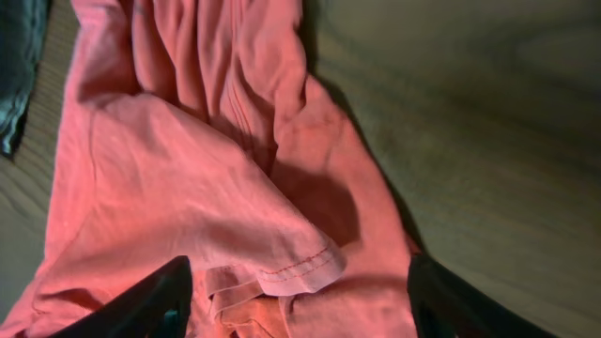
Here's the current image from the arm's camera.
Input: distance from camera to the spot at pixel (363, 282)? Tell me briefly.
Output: The camera is 6.9 in from the spot at pixel (363, 282).
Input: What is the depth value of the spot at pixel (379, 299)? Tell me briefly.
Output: Depth: 6.7 in.
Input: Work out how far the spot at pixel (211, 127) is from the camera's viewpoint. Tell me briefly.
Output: Estimated at 7.5 in.
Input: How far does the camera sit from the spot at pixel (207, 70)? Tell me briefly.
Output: Its depth is about 7.8 in.
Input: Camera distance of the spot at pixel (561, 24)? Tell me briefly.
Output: Approximately 5.9 in.
